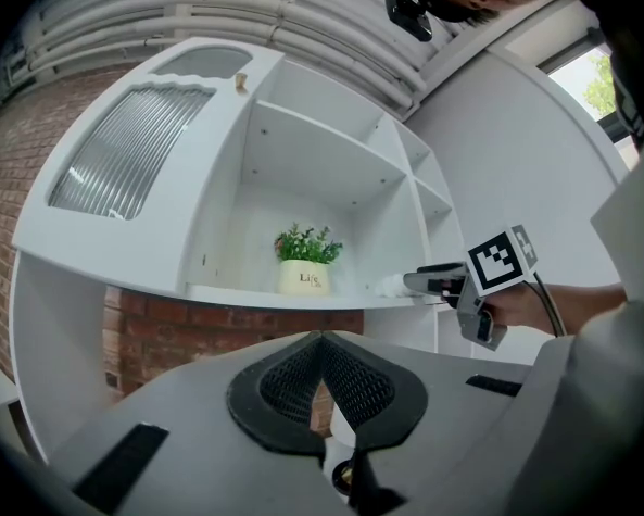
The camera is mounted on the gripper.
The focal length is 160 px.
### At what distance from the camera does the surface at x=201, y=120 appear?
It's about 14 centimeters away.

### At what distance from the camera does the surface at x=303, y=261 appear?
It's about 35 centimeters away.

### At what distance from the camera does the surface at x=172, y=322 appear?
It's about 31 centimeters away.

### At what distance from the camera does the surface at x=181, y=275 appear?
It's about 11 centimeters away.

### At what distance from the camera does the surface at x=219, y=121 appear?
It's about 15 centimeters away.

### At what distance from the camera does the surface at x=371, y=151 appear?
It's about 32 centimeters away.

